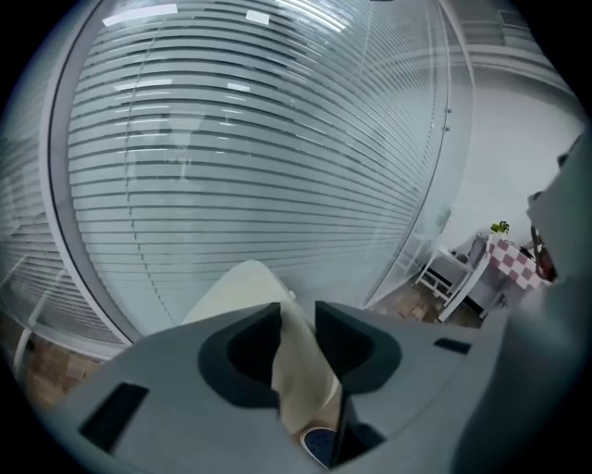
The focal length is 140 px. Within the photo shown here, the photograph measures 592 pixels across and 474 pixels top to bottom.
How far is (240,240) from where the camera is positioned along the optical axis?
254mm

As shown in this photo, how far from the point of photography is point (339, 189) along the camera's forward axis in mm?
297

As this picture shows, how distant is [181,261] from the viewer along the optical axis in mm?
217

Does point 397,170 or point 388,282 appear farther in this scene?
point 388,282

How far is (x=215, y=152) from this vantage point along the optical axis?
6.57 inches

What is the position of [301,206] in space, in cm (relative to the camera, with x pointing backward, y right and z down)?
(-27.7, 0.9, -6.0)

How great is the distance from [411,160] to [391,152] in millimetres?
140

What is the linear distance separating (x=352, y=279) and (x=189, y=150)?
64.6 cm

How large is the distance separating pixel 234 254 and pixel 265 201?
4.72 inches

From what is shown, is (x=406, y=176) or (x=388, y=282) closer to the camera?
(x=406, y=176)

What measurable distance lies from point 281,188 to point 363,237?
0.335 m

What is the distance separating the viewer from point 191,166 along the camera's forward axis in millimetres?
160

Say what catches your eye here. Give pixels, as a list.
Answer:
- lid [302,371]

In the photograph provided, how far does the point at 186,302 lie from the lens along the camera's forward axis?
0.260 m

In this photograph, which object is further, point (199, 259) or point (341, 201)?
point (341, 201)

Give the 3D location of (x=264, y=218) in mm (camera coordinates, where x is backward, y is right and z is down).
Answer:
(-255, -61, -33)

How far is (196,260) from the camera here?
0.230 metres

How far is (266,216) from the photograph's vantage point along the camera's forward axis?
255 millimetres
